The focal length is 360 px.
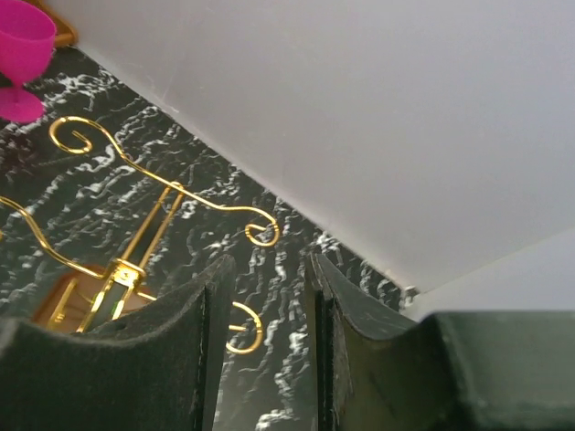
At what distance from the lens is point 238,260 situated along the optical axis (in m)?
0.682

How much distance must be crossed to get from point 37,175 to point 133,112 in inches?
9.38

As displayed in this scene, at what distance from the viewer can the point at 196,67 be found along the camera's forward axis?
0.716 metres

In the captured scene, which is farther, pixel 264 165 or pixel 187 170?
pixel 264 165

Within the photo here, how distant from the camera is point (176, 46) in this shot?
2.297 feet

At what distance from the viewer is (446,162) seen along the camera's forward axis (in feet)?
2.265

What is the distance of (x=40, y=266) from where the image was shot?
0.498m

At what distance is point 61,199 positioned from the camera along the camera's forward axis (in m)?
0.562

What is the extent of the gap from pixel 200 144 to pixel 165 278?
12.90 inches

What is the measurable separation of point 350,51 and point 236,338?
525mm

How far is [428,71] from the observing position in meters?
0.600

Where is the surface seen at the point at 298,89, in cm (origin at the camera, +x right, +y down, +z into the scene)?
(2.1, -23.9, 68.6)

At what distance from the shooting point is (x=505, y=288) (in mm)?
709

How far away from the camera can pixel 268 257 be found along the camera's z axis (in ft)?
2.379

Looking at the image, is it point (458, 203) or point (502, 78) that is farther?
point (458, 203)

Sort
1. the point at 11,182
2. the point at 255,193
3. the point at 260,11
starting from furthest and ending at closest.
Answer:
the point at 255,193
the point at 260,11
the point at 11,182

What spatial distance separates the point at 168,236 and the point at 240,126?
0.948ft

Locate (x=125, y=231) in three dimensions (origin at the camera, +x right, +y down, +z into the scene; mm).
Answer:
(-266, 26, 591)

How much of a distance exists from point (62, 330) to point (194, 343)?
0.472m

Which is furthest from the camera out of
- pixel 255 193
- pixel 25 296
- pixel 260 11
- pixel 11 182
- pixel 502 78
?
pixel 255 193

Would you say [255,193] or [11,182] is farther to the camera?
[255,193]

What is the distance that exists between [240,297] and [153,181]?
27.0cm

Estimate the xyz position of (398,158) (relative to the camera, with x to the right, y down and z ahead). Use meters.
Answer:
(0.220, -0.114, 0.715)
